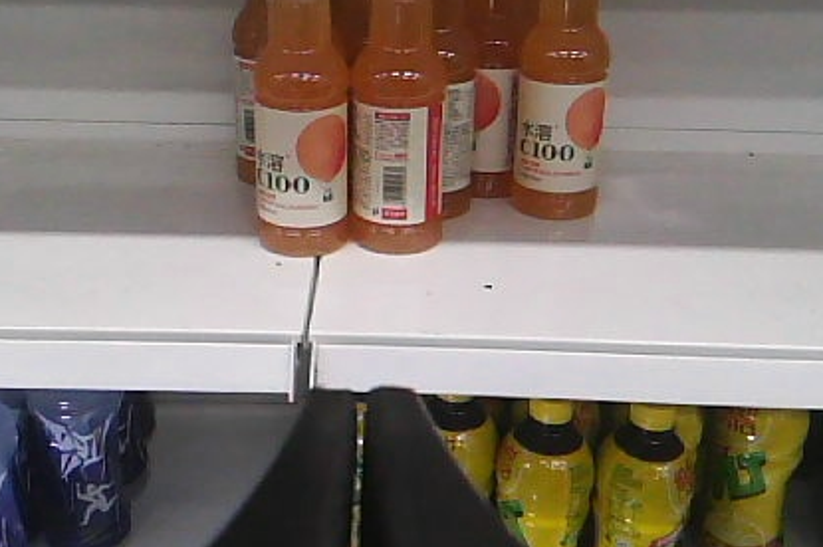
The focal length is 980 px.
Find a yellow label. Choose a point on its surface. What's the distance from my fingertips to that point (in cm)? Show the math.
Where the fingertips would meet: at (360, 460), depth ≈ 12.0 cm
Yellow label: at (643, 498), depth ≈ 67.0 cm
Forward = object depth - fingertip depth = 67.0 - 12.0 = 55.0 cm
Right of the fingertips ≈ 19.3 cm
Down from the fingertips ≈ 16.2 cm
Distance = sqrt(forward^2 + right^2 + down^2) = sqrt(55.0^2 + 19.3^2 + 16.2^2) = 60.5 cm
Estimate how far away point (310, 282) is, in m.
0.631
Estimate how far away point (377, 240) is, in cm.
66.5
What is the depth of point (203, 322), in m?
0.583
